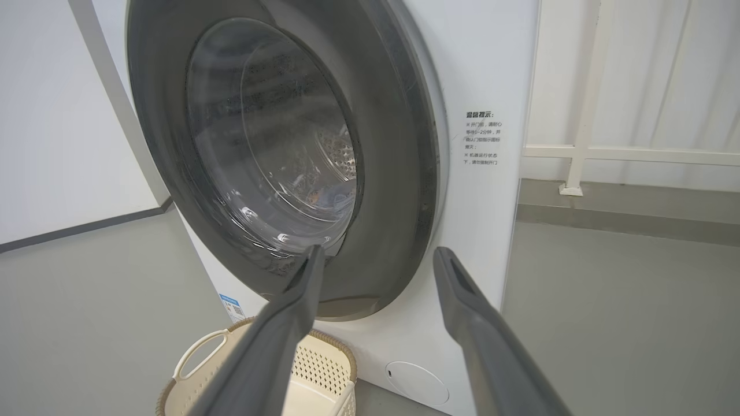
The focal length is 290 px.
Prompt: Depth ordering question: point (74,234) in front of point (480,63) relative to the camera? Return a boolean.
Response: False

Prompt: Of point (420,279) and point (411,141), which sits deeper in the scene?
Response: Point (420,279)

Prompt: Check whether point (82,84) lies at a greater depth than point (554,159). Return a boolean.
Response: True

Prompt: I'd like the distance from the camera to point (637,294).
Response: 65.4 centimetres

